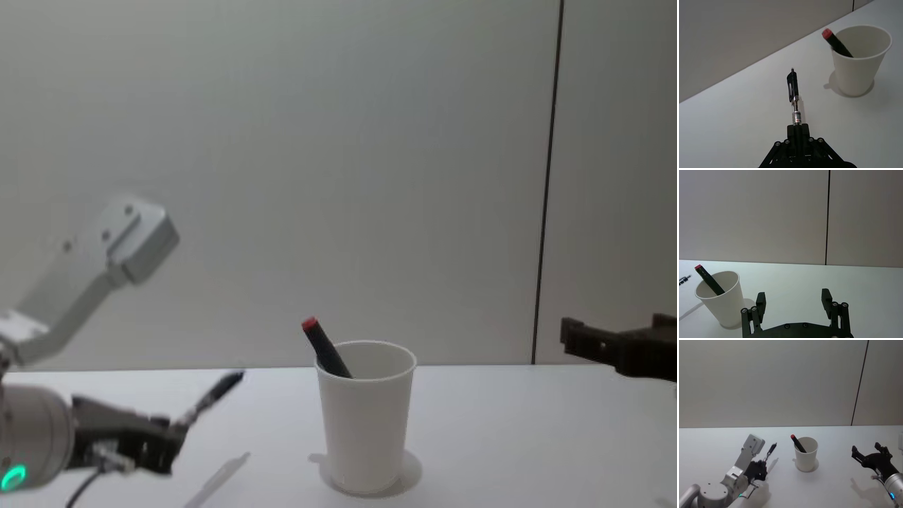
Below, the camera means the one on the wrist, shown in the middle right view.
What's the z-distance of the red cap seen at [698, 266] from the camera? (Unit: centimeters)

I'd estimate 29.7 centimeters.

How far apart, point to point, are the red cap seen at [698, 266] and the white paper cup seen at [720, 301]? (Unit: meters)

Roughly 0.094 meters.

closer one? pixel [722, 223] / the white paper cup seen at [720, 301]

That's the white paper cup seen at [720, 301].

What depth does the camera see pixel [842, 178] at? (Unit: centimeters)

Roughly 35.9 centimeters.

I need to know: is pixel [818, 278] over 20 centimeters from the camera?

Yes.

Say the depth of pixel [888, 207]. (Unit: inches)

Close to 14.8 inches.

